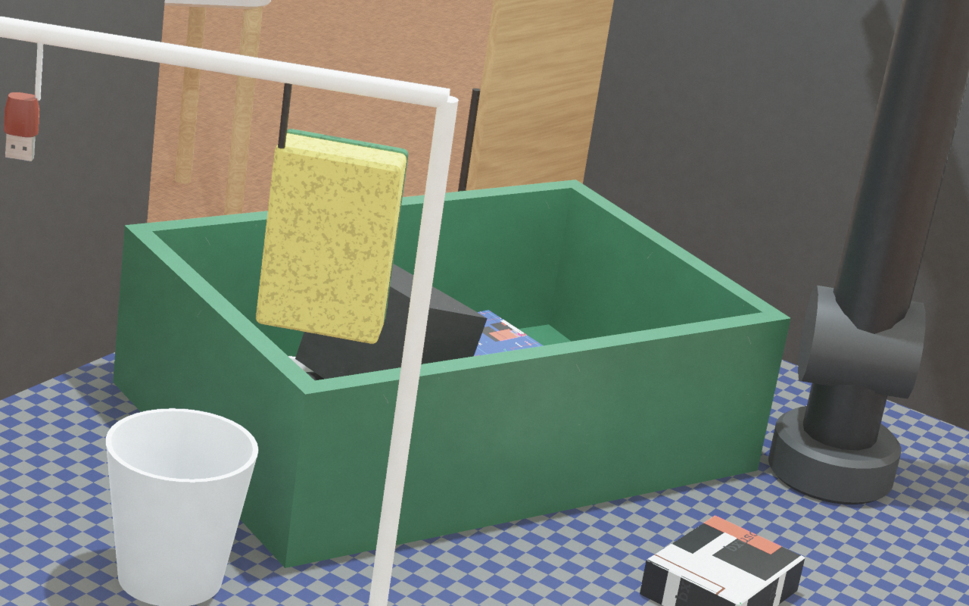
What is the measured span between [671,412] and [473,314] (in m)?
0.155

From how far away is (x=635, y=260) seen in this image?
1.554 m

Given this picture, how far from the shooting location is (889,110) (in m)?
1.356

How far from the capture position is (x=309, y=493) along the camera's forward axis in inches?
49.81

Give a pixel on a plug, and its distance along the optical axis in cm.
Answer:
(21, 126), 92.1 cm

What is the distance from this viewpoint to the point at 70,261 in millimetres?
1948

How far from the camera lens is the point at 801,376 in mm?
1450

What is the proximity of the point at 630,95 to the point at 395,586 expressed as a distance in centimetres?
86.9

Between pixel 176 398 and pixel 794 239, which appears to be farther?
pixel 794 239

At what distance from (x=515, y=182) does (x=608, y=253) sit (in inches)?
41.91

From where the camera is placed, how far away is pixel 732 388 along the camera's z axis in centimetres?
143.5

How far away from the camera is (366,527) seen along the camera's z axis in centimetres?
130.2

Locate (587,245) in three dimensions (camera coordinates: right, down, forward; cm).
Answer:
(7.9, -4.4, 160.3)

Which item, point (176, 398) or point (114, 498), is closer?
point (114, 498)

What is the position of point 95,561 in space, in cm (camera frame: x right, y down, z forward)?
(-23.4, 15.5, 125.7)

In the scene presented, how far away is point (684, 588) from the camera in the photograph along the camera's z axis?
50.65 inches

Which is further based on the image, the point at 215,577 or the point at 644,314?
the point at 644,314

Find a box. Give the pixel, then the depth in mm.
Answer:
[721, 569], 1300 mm

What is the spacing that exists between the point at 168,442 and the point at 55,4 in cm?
68.1
